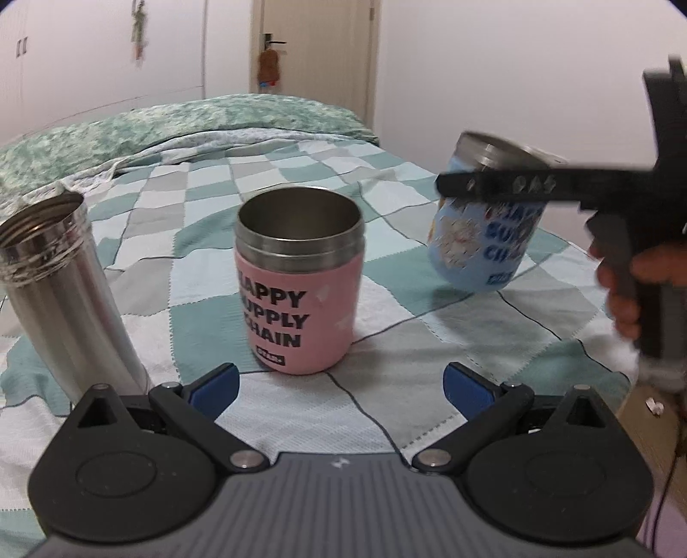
bed pixel:
<387, 344>
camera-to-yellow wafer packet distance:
Not in frame
blue cup in view:
Yes
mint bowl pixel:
Not in frame
